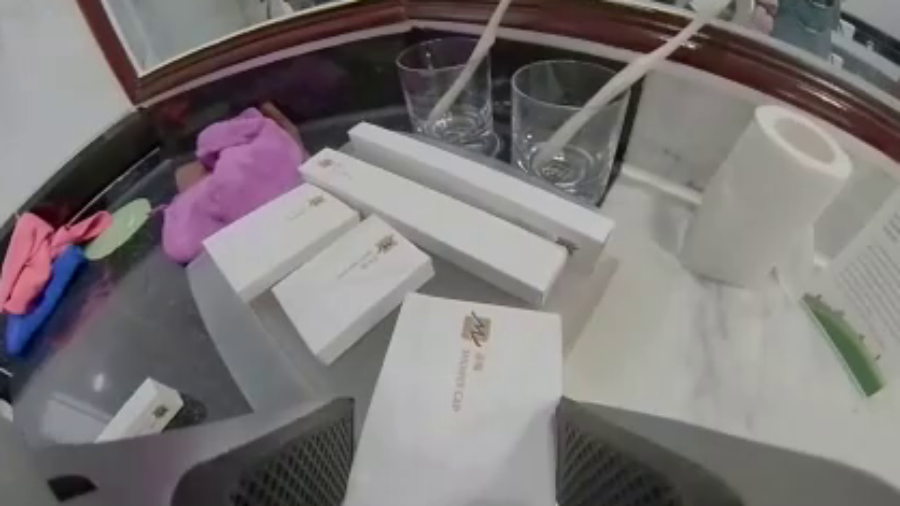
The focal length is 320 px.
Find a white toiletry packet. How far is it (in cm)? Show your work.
Position in the image: (345, 291)
Opposite edges: (298, 330), (404, 239)
Size in pixels = √((404 − 298)² + (330 − 239)²) = 140 px
Real size ≈ 7.0 cm
Distance from the camera = focal length × real size / size in pixels = 320 × 7.0 / 140 = 16.0 cm
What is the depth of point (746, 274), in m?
0.174
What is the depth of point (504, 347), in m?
0.115
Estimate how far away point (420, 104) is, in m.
0.272
